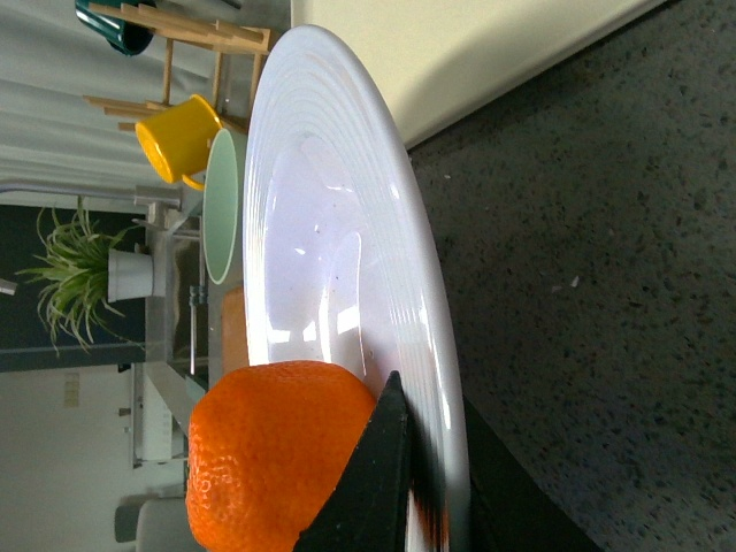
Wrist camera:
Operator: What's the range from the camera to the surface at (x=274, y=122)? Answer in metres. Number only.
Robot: 0.174
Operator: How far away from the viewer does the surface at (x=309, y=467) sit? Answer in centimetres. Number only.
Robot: 12.8
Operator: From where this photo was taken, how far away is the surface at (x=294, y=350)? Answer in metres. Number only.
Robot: 0.226
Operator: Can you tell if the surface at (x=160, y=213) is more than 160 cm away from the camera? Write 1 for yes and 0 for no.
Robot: 0
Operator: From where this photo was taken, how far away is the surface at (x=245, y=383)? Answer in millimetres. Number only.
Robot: 145
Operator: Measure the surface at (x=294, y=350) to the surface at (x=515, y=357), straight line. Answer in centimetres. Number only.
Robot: 10.5
